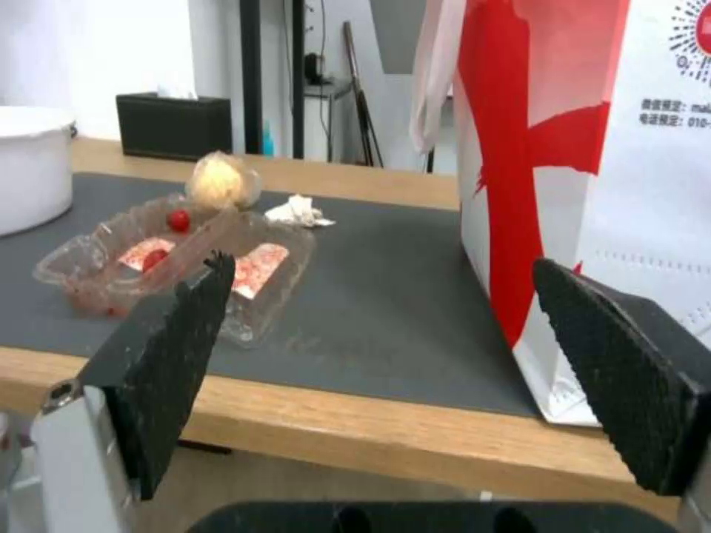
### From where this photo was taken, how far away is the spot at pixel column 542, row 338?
Roughly 25.8 centimetres.

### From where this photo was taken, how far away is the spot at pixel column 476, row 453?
Roughly 25.0 centimetres.

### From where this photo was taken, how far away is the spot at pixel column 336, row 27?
Roughly 274.0 centimetres.

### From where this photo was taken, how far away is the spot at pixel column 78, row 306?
Roughly 33.7 centimetres.

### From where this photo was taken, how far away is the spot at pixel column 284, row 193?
Roughly 62.8 centimetres.

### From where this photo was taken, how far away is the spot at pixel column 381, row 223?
Roughly 55.1 centimetres.

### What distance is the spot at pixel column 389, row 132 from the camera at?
Roughly 294.0 centimetres.

